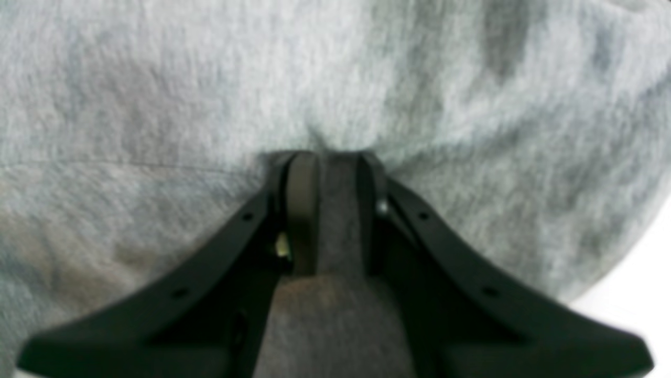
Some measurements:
Query: Is the surface at (285, 191) more in the foreground than the surface at (621, 308)?
Options: No | Yes
Result: Yes
Query: depth from camera for the surface at (187, 22)
Options: 225 millimetres | 112 millimetres
Result: 112 millimetres
Query: If I drew a straight line from the surface at (285, 191) to the surface at (621, 308), how long would it be?
Options: 147 millimetres | 262 millimetres
Result: 147 millimetres
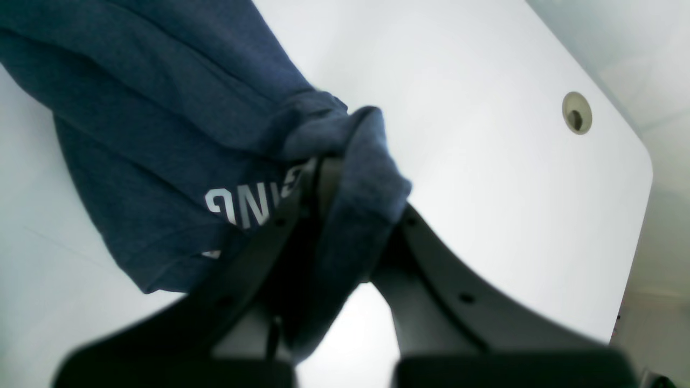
Query: Is the surface at (256, 272) more in the foreground than the surface at (375, 348)?
Options: No | Yes
Result: Yes
Query: depth from camera for the surface at (48, 333)
Options: 91 millimetres | 197 millimetres
Result: 197 millimetres
Query: If I drew a straight line from the surface at (48, 333) to the surface at (378, 225), how long would it be?
Options: 526 millimetres | 254 millimetres | 2252 millimetres | 1088 millimetres
Result: 254 millimetres
